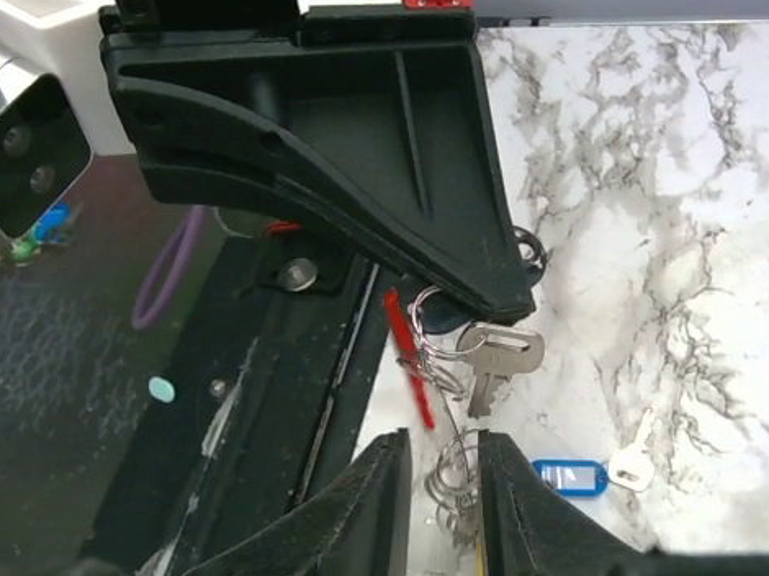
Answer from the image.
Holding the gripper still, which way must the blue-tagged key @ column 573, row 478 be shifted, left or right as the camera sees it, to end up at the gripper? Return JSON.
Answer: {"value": "left"}
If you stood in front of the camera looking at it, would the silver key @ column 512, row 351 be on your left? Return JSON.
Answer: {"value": "yes"}
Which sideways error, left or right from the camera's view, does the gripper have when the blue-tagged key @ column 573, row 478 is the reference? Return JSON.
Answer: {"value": "left"}
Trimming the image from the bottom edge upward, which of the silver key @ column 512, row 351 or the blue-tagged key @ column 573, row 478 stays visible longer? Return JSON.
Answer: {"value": "the silver key"}
